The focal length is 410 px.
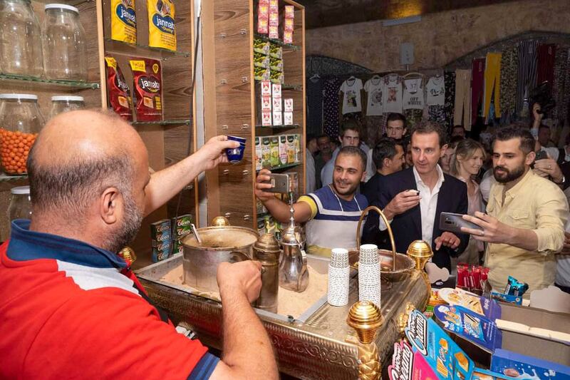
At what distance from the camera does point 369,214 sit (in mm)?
2855

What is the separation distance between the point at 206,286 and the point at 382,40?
7017 mm

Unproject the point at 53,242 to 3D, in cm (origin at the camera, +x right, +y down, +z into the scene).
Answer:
(-51, 12, 91)

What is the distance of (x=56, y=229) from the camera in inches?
37.1

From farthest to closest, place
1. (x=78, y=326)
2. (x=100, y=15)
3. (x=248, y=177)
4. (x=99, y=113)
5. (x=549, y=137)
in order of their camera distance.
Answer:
1. (x=549, y=137)
2. (x=248, y=177)
3. (x=100, y=15)
4. (x=99, y=113)
5. (x=78, y=326)

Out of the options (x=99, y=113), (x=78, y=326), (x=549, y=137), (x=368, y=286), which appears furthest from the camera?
(x=549, y=137)

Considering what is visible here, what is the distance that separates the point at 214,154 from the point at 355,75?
6076 mm

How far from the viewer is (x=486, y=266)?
2506 millimetres

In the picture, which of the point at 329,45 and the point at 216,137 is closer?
the point at 216,137

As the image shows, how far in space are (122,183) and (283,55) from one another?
2.94 metres

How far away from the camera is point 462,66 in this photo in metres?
6.91

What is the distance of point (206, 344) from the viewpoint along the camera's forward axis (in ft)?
4.86

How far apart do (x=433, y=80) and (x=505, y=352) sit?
6132 millimetres

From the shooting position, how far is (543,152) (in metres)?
4.36

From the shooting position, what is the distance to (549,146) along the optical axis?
598 centimetres

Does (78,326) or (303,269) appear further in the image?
(303,269)

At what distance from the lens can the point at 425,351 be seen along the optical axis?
1.16 metres

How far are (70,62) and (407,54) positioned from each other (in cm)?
637

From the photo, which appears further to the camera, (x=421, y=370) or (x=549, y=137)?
(x=549, y=137)

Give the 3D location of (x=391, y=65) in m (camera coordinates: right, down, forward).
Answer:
(1.92, -2.23, 7.42)

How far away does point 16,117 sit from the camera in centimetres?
175

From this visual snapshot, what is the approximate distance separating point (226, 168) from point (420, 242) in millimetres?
1677

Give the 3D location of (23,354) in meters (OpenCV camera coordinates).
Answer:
(-0.50, 0.31, 0.79)
